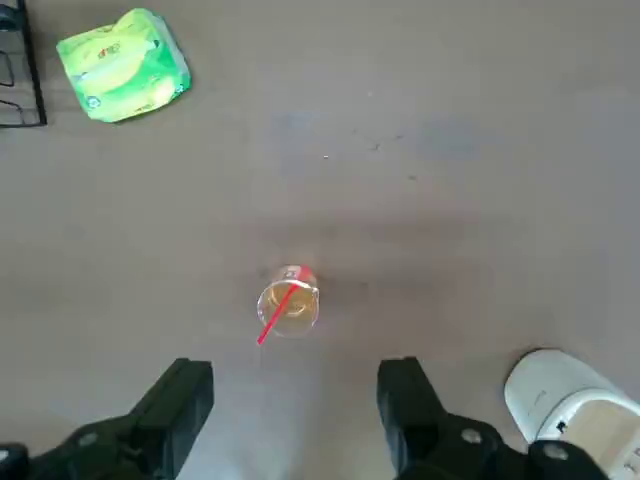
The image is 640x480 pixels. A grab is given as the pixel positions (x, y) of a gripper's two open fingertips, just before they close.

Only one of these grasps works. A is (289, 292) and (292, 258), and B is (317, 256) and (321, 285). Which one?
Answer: A

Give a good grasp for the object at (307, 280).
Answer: [[296, 295], [303, 260]]

